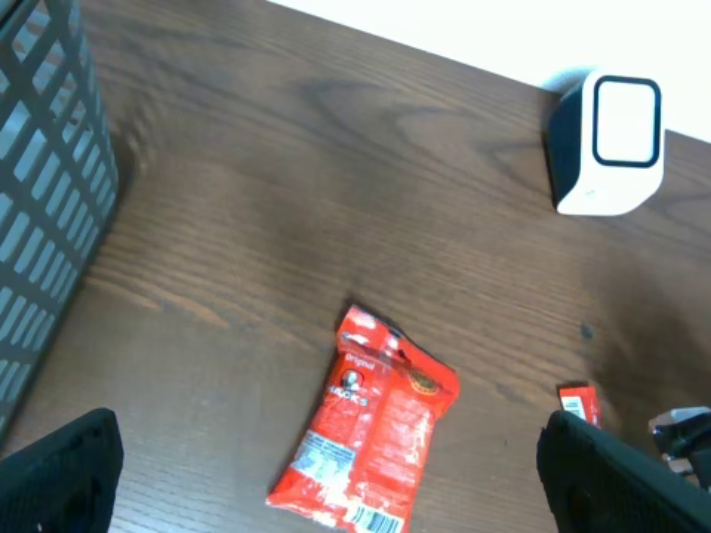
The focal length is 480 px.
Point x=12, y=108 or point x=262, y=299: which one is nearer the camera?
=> point x=12, y=108
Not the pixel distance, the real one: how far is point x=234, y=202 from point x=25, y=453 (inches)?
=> 15.2 inches
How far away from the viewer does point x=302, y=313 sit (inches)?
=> 16.7 inches
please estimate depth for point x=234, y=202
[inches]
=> 17.4 inches
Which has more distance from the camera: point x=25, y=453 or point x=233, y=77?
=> point x=233, y=77
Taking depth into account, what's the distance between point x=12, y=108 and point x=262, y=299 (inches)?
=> 10.0 inches
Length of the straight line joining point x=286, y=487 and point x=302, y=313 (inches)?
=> 5.6 inches
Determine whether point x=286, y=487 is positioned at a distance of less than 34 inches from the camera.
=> yes
